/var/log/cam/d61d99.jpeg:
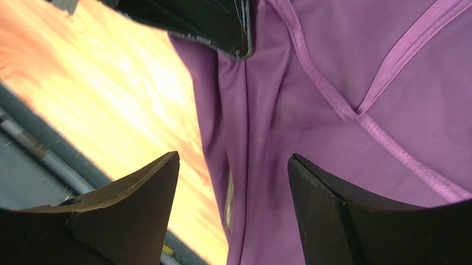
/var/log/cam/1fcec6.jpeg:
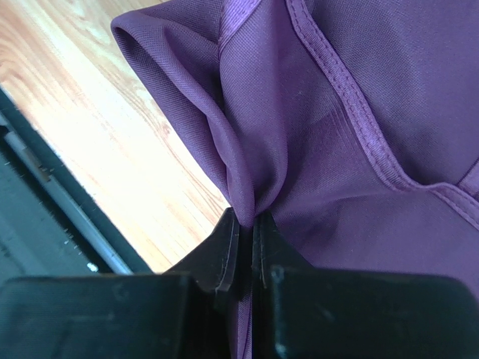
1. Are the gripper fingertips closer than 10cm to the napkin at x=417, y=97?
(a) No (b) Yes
(b)
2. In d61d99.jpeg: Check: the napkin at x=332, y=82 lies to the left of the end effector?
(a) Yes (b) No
(b)
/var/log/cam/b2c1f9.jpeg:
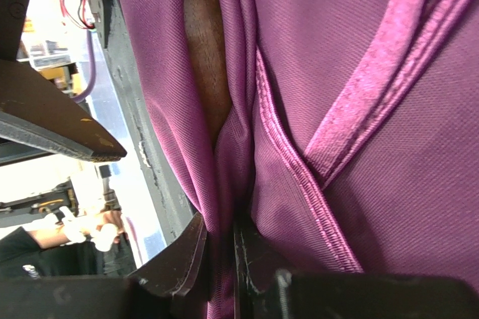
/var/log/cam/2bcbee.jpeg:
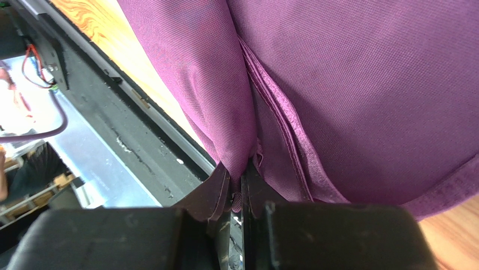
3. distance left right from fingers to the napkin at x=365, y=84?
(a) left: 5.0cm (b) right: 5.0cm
(b)
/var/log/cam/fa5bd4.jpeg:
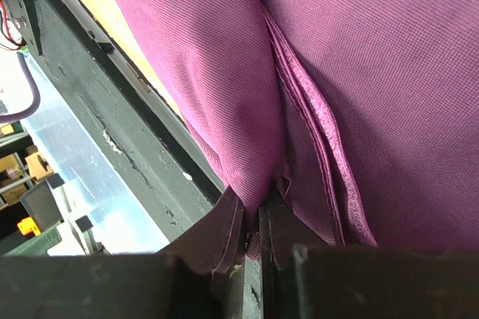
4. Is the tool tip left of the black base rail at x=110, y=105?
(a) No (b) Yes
(a)
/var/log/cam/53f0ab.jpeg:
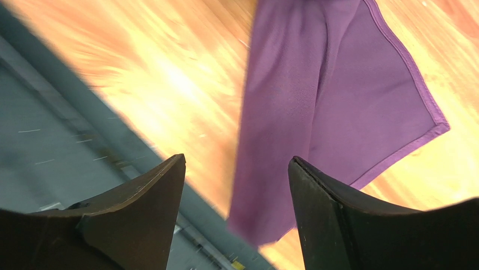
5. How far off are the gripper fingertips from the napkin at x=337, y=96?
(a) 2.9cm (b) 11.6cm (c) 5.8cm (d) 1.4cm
(b)
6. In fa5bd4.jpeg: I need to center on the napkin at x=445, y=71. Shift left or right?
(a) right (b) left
(a)
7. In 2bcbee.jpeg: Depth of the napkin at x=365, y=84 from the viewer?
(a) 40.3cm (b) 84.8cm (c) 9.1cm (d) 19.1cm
(c)
